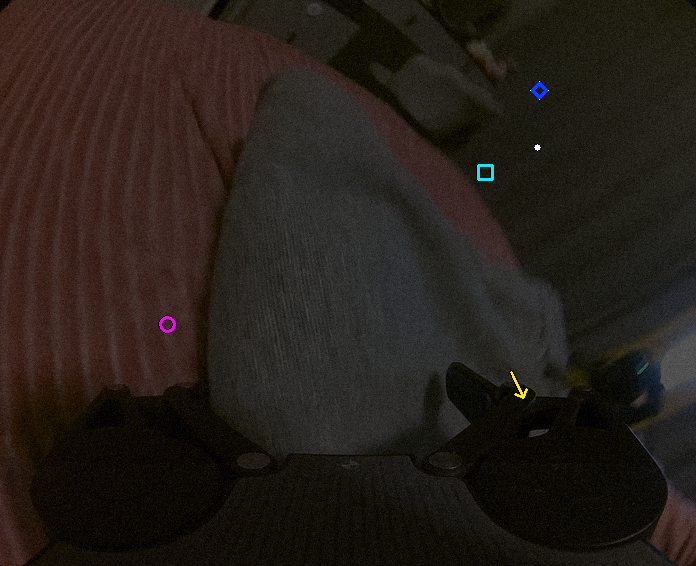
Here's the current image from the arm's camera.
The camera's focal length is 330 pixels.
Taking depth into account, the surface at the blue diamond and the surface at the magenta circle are 64.0 inches apart.
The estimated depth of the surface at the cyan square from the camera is 51.0 inches.
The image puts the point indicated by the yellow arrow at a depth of 3.4 inches.
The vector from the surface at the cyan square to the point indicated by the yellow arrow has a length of 56.6 inches.
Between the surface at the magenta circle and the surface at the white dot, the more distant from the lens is the surface at the white dot.
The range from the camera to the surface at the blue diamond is 43.0 inches.
